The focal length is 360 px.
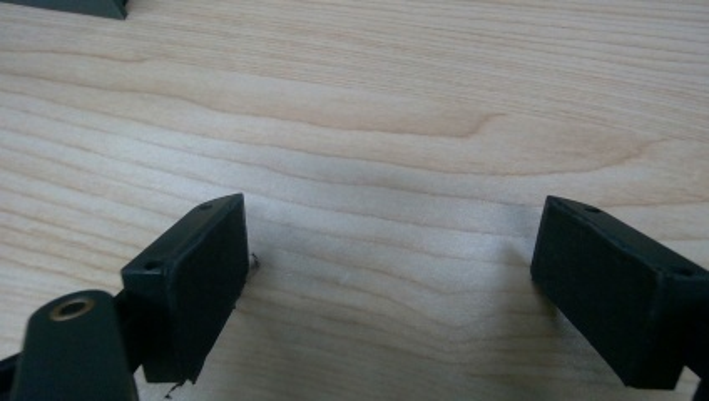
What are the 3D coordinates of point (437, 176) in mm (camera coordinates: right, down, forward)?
(27, -8, 116)

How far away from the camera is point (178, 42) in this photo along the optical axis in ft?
0.479

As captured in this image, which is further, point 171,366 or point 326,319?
point 326,319

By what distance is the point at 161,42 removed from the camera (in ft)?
0.479

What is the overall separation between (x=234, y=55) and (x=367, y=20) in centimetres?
5.6

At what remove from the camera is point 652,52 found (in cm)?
14.2

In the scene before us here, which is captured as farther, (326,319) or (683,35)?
(683,35)

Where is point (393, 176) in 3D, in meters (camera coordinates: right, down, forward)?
(0.013, -0.008, 0.116)

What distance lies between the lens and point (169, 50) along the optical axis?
0.473 ft

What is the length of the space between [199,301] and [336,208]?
0.170ft

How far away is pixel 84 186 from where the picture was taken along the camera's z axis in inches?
4.54

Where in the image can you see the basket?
(79, 5)

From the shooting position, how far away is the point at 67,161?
0.120 metres

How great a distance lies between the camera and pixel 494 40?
145mm

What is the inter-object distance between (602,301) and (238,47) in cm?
14.5

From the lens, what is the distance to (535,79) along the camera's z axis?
0.136 meters

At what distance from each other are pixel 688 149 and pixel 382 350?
0.400 ft

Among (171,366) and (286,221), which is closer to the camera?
(171,366)
